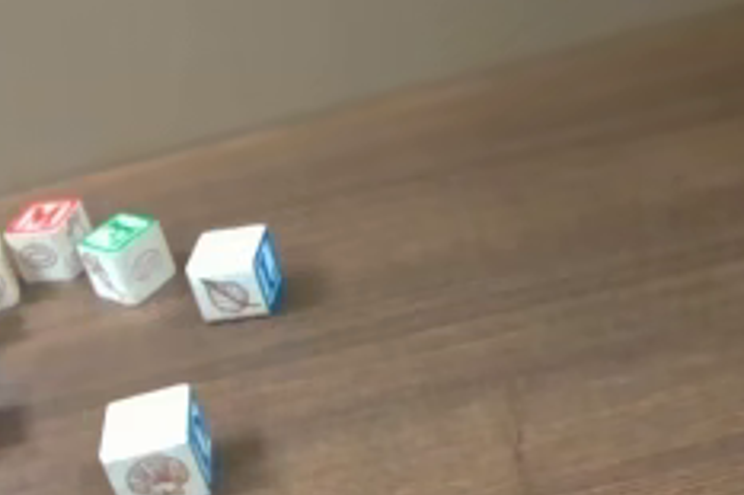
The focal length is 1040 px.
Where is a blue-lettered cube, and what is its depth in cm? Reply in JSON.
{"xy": [234, 263], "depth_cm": 44.4}
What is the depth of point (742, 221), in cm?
44.0
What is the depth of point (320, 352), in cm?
42.1
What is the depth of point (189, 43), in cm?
60.7
